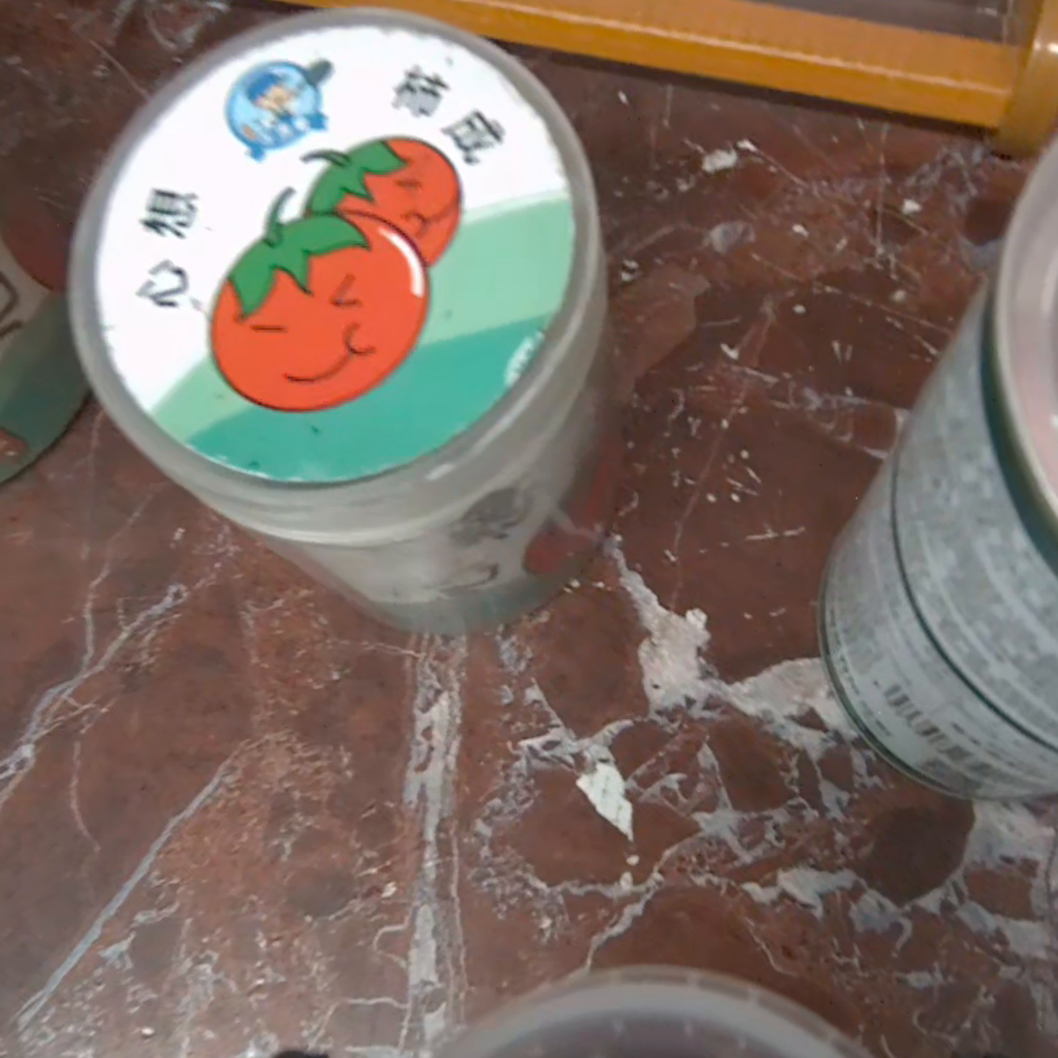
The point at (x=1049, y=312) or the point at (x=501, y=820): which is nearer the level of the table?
the point at (x=501, y=820)

